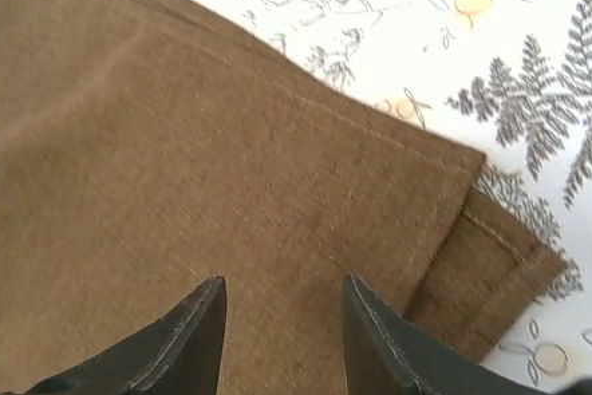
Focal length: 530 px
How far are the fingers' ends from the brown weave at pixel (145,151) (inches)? 5.6
